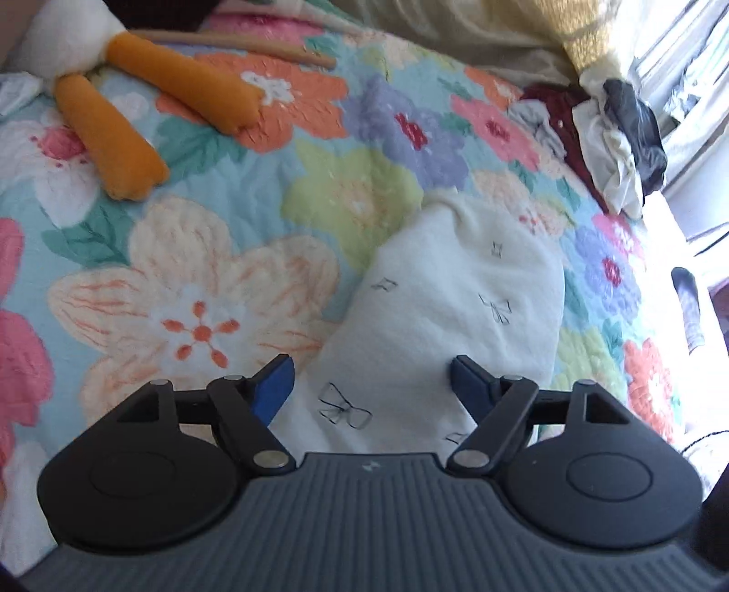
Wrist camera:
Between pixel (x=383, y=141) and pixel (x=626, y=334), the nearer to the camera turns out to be pixel (x=383, y=141).
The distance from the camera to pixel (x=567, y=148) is 50.7 cm.
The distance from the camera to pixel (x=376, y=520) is 4.5 cm.
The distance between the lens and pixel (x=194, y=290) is 17.2 cm.
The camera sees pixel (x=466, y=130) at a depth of 39.1 cm.
